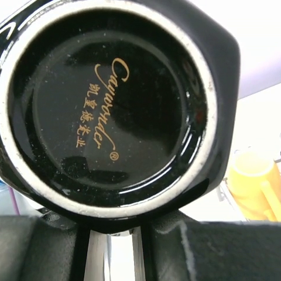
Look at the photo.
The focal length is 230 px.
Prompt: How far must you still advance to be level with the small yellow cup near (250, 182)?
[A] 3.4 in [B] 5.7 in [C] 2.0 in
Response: [A]

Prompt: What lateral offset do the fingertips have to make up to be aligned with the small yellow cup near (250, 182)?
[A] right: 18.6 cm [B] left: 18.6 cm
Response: [A]

